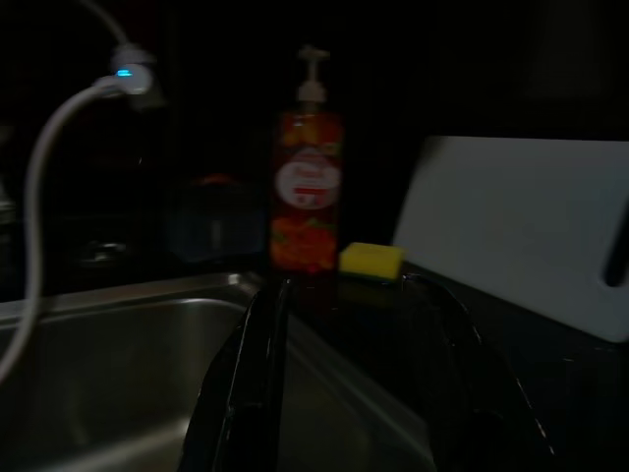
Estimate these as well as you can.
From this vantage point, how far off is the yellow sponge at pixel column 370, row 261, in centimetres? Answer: Around 50.2 cm
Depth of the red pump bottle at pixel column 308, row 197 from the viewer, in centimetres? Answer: Around 48.8 cm
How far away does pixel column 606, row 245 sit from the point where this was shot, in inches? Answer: Around 16.3 in
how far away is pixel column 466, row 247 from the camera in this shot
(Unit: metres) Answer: Around 0.531 m
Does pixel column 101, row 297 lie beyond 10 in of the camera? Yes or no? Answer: Yes
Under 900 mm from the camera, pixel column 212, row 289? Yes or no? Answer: Yes
